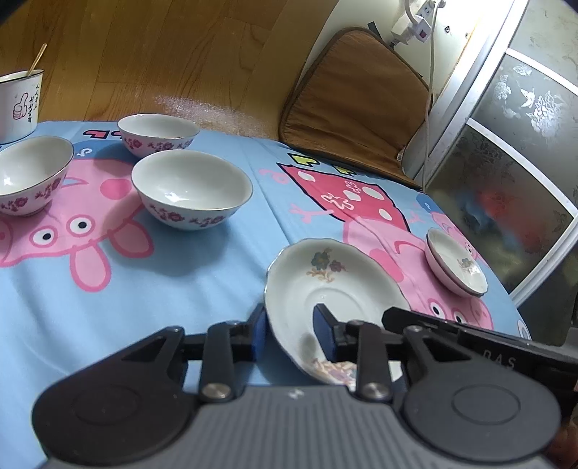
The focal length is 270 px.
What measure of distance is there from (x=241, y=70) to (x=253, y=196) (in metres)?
0.288

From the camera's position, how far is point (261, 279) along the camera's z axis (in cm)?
19.1

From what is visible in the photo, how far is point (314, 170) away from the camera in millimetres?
409

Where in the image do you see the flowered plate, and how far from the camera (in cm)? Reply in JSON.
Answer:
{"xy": [325, 285], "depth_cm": 19.2}

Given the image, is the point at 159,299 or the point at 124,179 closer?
the point at 159,299

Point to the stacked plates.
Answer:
(457,265)

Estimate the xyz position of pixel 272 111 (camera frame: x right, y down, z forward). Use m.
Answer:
(-0.045, -0.265, 0.475)

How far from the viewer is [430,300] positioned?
0.872 ft

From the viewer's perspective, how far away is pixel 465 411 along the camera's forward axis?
44 mm

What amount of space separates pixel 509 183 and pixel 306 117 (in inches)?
20.77

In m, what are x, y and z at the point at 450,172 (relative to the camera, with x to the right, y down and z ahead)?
(0.444, -0.216, 0.657)

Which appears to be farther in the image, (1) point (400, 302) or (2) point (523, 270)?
(2) point (523, 270)

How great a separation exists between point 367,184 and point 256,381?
408mm

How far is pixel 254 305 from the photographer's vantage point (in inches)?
6.76

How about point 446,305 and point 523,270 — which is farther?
point 523,270

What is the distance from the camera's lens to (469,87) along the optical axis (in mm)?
542

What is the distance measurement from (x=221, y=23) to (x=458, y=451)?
0.511 m

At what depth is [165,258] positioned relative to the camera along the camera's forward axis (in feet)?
0.550

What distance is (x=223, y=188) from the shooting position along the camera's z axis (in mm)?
216
